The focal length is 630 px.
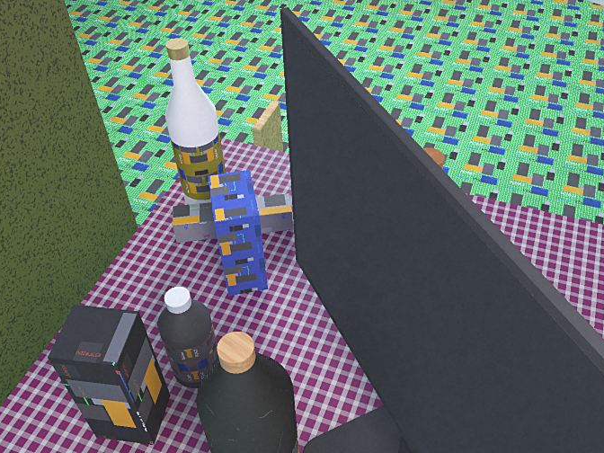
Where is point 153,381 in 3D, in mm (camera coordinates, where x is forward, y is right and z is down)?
(755, -179, 186)

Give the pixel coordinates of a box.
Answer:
(111, 373)

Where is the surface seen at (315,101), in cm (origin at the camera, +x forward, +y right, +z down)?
(54.0, 1.1, -10.8)

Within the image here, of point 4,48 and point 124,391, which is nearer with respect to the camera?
point 124,391

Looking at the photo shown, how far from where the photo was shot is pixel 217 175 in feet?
2.893

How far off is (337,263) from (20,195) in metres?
0.747

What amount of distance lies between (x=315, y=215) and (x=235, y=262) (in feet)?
0.880

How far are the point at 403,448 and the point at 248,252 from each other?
34.1 centimetres

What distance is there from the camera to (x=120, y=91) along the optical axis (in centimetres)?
281.9

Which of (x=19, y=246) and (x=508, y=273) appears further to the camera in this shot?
(x=19, y=246)

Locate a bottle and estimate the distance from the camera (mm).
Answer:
(191, 128), 918 mm

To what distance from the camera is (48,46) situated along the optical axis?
3.650 feet

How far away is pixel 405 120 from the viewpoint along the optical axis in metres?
2.602

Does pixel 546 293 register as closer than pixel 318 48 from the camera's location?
Yes

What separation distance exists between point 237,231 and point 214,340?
14.6 cm

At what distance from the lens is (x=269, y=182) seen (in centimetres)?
110.7

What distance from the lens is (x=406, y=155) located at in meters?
0.417

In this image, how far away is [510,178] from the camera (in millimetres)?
2337

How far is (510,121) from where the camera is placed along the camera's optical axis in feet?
8.447
